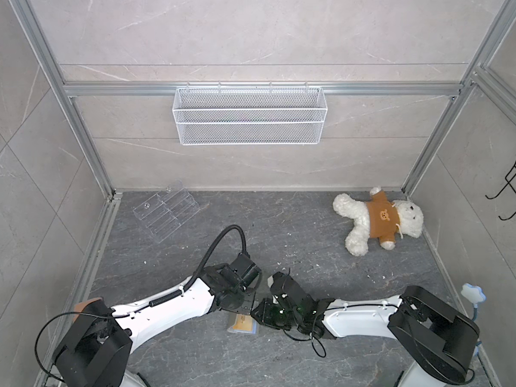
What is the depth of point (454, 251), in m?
0.985
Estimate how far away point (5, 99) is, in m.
0.731
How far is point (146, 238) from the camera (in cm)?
108.5
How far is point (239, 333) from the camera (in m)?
0.876
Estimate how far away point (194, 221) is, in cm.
114.4
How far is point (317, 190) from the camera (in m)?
1.239
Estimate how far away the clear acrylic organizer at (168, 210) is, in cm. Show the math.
Actual size ≈ 19.6 cm
Edge pixels: (146, 227), (189, 192)
Size in pixels = √((189 − 146)² + (227 − 192)²) = 55 px
Focal length ≈ 310 px
Depth = focal length × actual size ÷ size in pixels = 310 × 19.6 ÷ 55 = 110.5 cm
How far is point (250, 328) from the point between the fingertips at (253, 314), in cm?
3.9
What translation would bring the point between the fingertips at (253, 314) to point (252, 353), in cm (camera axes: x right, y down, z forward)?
-0.4, 9.1, -4.8
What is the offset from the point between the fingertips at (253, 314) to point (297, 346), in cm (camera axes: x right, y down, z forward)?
12.0, 7.7, -3.5
